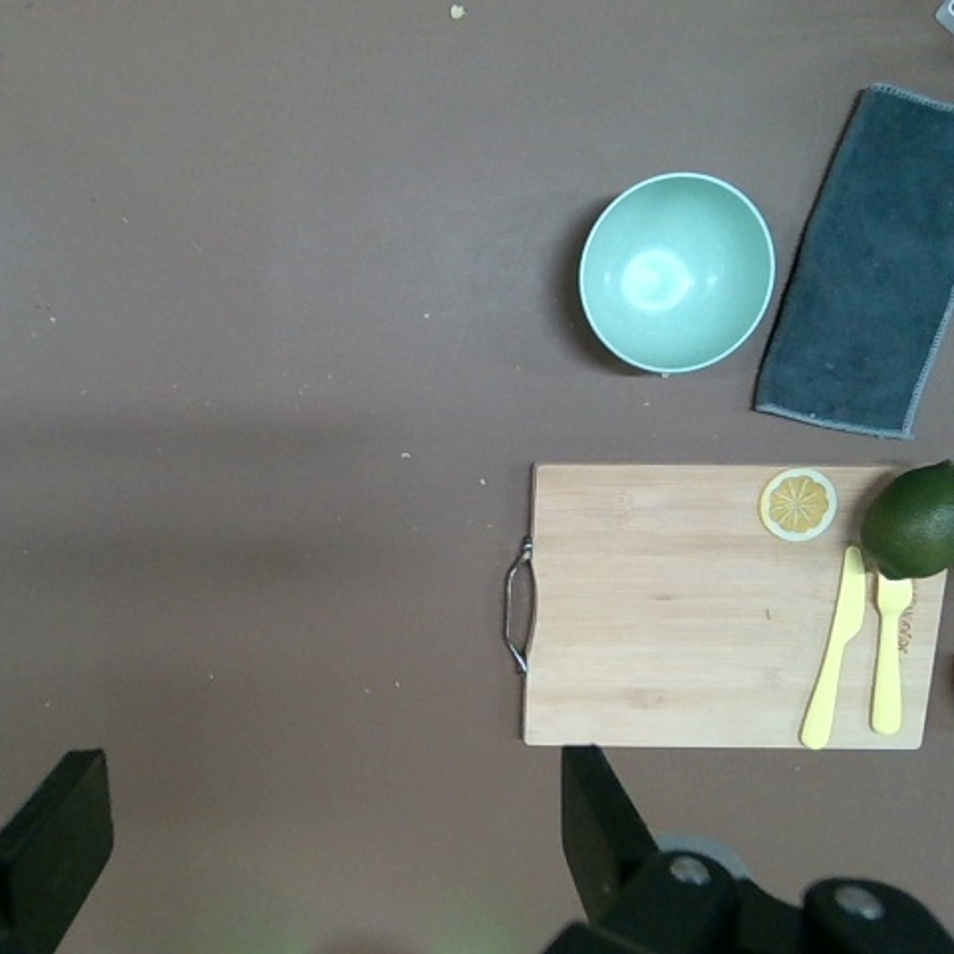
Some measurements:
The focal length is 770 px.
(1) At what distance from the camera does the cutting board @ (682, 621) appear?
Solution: 612 millimeters.
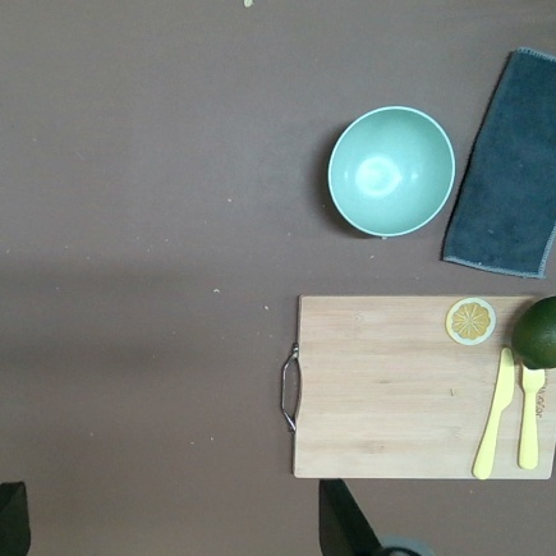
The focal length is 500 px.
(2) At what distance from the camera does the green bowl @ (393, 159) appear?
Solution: 553 millimeters.
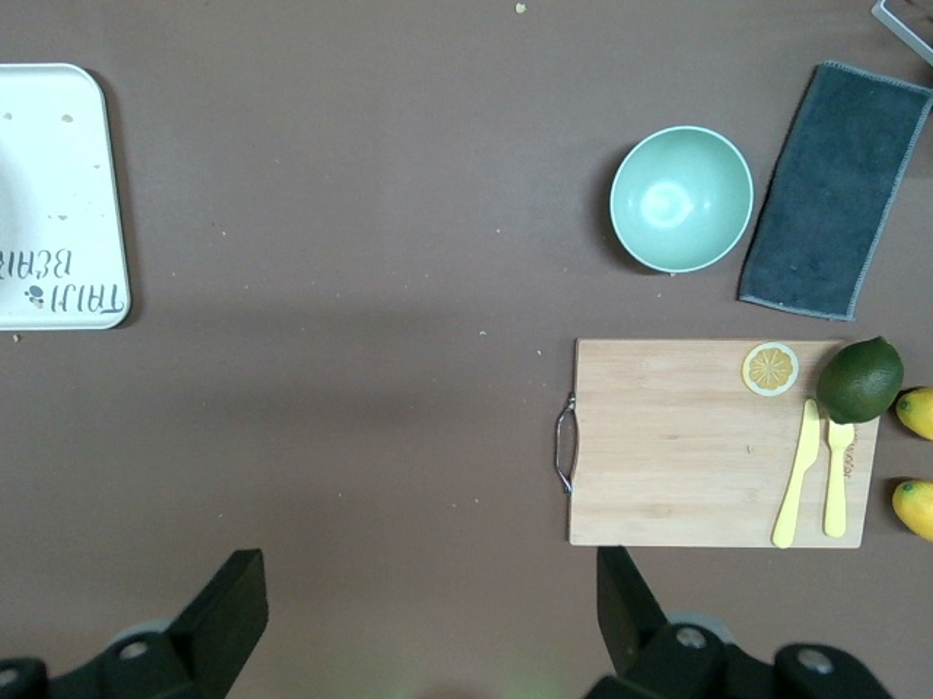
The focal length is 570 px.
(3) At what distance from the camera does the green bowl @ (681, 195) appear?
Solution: 562 millimeters.
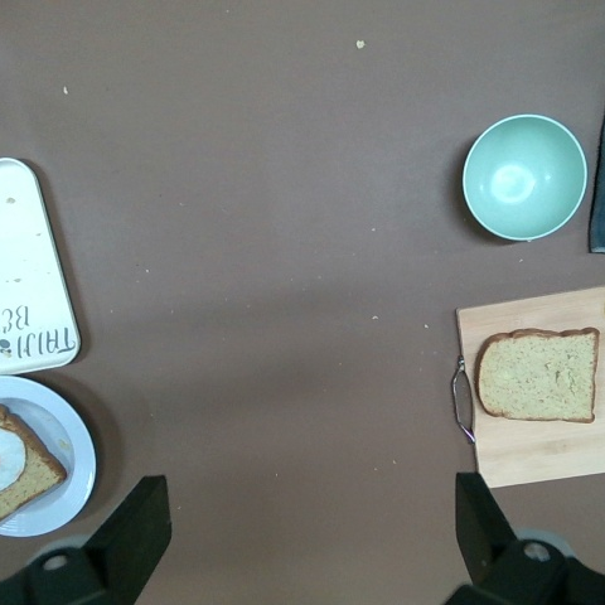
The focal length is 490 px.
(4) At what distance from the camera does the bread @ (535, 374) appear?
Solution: 598 millimeters.
